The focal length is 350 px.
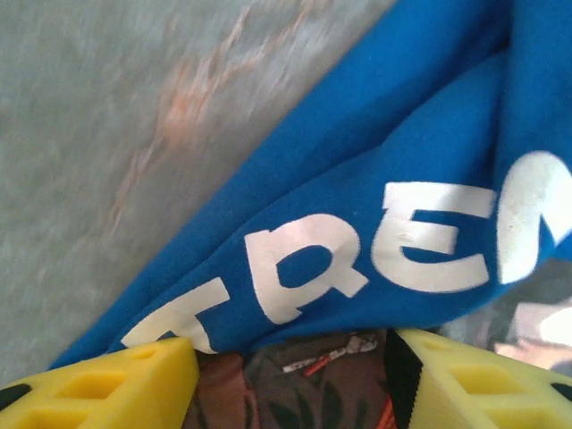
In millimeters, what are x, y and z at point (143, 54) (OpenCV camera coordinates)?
(-32, -38, 82)

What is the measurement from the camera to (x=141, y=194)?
0.087 meters

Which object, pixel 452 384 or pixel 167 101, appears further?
pixel 167 101

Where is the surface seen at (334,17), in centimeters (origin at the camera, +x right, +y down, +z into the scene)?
(1.3, -5.0, 8.9)

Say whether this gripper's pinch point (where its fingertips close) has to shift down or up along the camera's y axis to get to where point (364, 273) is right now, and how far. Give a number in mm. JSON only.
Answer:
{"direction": "up", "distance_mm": 21}

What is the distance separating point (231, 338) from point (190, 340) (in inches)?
0.42

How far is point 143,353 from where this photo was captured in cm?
7.9

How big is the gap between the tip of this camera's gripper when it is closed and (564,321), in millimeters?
81

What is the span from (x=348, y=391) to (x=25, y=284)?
0.281ft

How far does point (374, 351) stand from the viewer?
0.093m

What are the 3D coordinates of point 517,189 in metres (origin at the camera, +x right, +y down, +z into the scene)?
(0.048, -0.005, 0.072)

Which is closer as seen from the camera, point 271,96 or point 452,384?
point 452,384

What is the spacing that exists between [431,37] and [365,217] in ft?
0.153

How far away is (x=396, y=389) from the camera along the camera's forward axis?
86mm

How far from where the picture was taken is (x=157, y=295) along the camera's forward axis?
0.281ft

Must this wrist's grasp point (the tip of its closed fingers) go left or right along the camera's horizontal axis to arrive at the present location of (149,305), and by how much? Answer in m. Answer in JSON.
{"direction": "left", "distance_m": 0.033}

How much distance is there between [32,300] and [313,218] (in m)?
0.072

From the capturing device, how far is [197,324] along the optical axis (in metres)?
0.085

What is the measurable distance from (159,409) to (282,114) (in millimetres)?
74

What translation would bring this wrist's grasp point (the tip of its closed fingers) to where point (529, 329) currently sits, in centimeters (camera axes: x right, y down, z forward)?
(7.0, -0.2, 0.6)

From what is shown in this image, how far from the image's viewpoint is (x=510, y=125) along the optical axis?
7.2 cm

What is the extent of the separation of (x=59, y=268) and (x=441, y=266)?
0.091 m

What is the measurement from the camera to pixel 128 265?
8.9cm

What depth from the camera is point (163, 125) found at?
85mm
